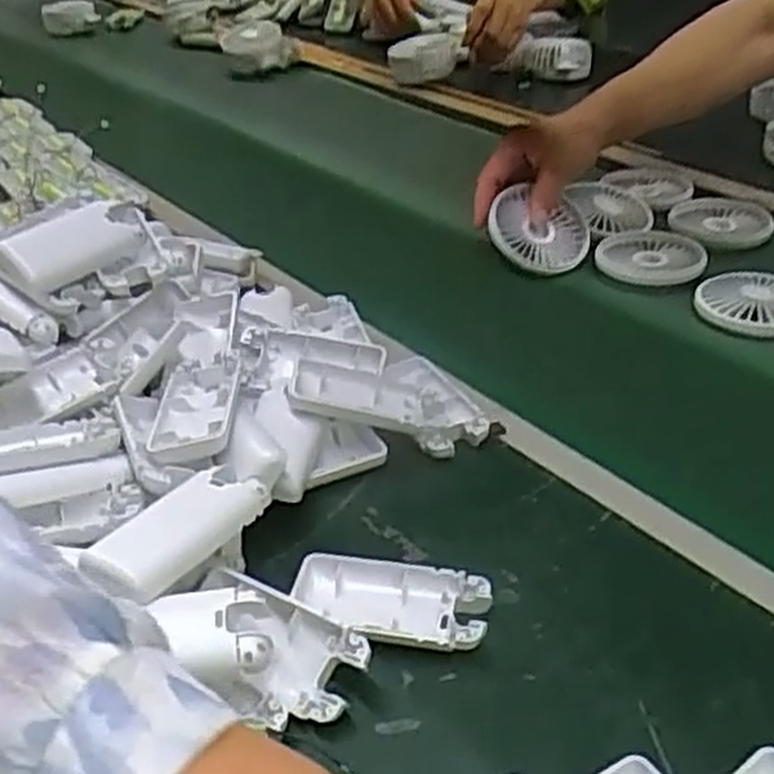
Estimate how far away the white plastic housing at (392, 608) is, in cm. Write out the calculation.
Edge pixels: (291, 588), (486, 614)
Real size ≈ 9.6 cm
Apparent size = √((486 - 291)² + (614 - 588)²) = 197 px
Focal length ≈ 930 px
Distance from the camera = focal length · real size / apparent size = 930 · 9.6 / 197 = 45.3 cm
